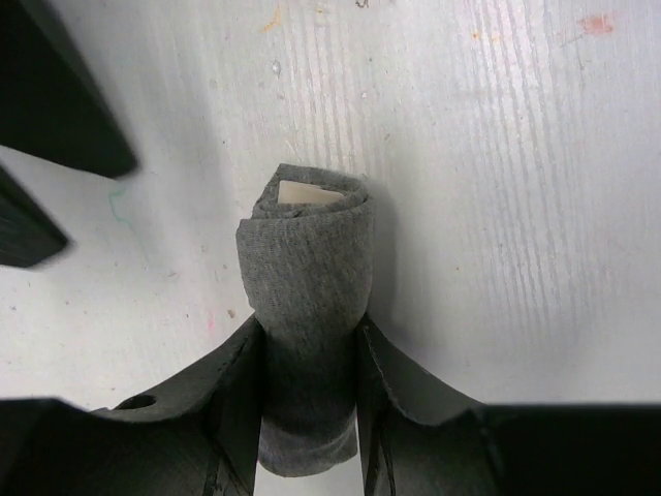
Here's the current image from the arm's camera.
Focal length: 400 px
Prompt: depth of the spot at pixel column 88, row 334
[A] 14 inches
[B] 7 inches
Response: B

Prompt: Q: distance between the spot at pixel column 317, row 70 and the grey-beige underwear roll at column 308, row 271?
[A] 3 inches
[B] 2 inches
Response: A

Prompt: Give me the depth of the spot at pixel column 480, row 57.
[A] 5 inches
[B] 3 inches
[C] 2 inches
[D] 8 inches
Response: A

